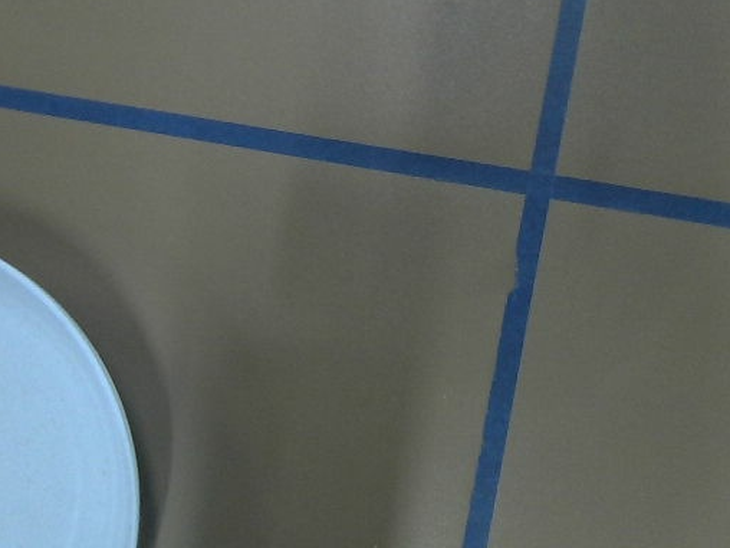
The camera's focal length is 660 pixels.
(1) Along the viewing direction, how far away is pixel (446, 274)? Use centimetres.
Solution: 28.0 centimetres
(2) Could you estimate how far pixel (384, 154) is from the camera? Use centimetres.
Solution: 28.1 centimetres
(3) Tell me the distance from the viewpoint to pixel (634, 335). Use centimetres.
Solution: 27.3 centimetres
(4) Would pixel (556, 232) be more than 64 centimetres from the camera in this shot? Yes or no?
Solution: No
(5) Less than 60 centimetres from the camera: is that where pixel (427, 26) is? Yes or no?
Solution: Yes
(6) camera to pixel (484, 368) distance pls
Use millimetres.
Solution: 279 millimetres
